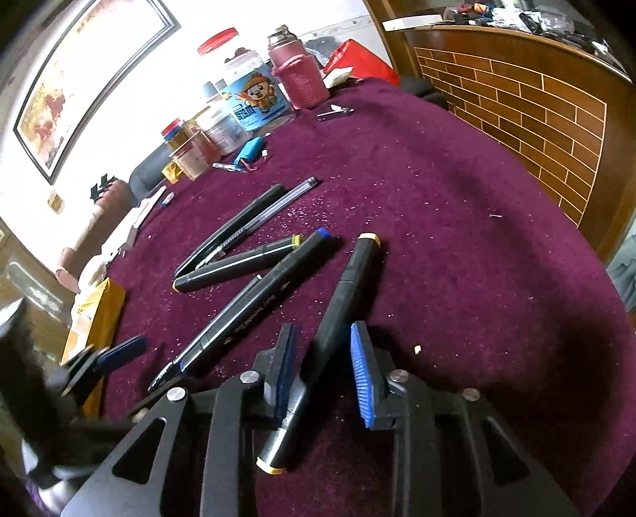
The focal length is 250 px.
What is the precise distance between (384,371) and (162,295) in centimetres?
25.8

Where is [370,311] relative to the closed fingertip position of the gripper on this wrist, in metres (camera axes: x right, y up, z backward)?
(0.027, 0.013, -0.001)

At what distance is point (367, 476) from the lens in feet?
0.260

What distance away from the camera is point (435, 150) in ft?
0.575

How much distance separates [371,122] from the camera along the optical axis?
0.256m

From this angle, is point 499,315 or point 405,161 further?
point 405,161

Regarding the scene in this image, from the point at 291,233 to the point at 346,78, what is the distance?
42.5cm

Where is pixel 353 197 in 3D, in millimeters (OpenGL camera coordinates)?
(27, 58, -191)

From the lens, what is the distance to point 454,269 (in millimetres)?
121

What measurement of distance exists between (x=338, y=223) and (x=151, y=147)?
1.974 m

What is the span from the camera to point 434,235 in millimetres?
139

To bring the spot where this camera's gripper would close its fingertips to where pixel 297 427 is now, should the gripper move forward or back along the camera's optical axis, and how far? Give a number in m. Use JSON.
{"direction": "back", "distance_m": 0.033}

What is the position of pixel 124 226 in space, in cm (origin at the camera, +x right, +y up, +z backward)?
(-59.4, 12.9, -56.1)

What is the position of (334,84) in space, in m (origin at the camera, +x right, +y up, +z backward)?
(0.031, 0.374, -0.392)

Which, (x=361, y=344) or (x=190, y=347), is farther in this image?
(x=190, y=347)

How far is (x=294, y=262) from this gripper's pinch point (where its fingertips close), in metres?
0.053

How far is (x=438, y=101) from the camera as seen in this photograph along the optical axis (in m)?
0.793

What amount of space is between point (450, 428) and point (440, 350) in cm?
4.7

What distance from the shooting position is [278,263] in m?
0.162

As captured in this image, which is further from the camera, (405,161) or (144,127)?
(144,127)

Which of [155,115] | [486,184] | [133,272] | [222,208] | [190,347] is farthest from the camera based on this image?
[155,115]

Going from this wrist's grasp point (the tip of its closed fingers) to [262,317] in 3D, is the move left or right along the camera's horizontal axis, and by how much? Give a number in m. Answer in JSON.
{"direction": "left", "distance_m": 0.040}

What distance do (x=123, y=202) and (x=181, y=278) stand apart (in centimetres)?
192.1

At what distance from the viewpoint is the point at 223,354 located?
15.4 centimetres

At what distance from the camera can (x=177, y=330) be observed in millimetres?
193

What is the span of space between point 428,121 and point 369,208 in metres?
0.129

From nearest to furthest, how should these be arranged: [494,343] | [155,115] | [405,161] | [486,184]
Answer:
[494,343] < [486,184] < [405,161] < [155,115]
